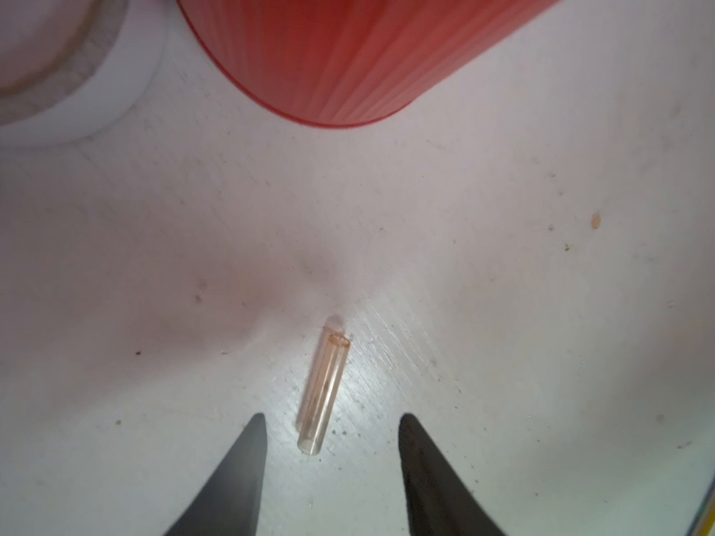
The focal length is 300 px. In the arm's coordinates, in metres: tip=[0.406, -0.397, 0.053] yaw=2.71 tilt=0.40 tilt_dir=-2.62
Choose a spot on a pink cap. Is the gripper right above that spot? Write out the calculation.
Pink cap: at (321, 390)
Where the gripper would land: (314, 378)
Gap right in the image ≈ 0.003 m
Gap up in the image ≈ -0.005 m
Image right, in the arm's axes = (cos(yaw), sin(yaw)) = (cos(2.71), sin(2.71)) = (-0.908, 0.418)
Image up, in the arm's axes = (-sin(yaw), cos(yaw)) = (-0.418, -0.908)
Move = gap right · image right + gap up · image up = 0.003 · (-0.908, 0.418) + (-0.005) · (-0.418, -0.908) = (-0.001, 0.006) m
Target = tip + move = (0.406, -0.397) + (-0.001, 0.006) = (0.405, -0.391) m
Distance to move = √((-0.001)² + 0.006²) = 0.006 m
Lined up (within 0.02 m)? 0.006 < 0.02, so yes
